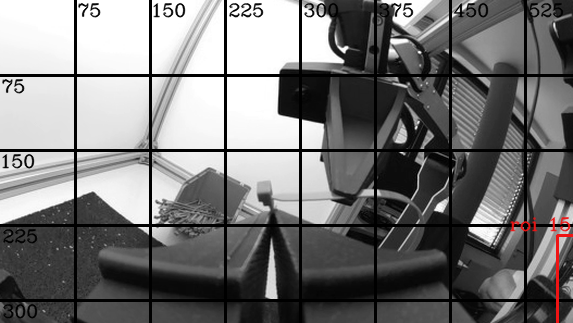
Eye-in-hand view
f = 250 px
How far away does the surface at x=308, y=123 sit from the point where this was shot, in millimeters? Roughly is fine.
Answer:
791
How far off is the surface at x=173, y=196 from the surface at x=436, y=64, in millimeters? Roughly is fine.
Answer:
2753
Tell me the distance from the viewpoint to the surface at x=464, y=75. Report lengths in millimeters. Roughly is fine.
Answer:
2248
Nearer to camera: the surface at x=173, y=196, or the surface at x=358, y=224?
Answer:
surface at x=173, y=196
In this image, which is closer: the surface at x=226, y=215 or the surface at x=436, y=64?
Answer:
surface at x=226, y=215
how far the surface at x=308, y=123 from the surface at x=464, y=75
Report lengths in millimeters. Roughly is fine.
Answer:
2680
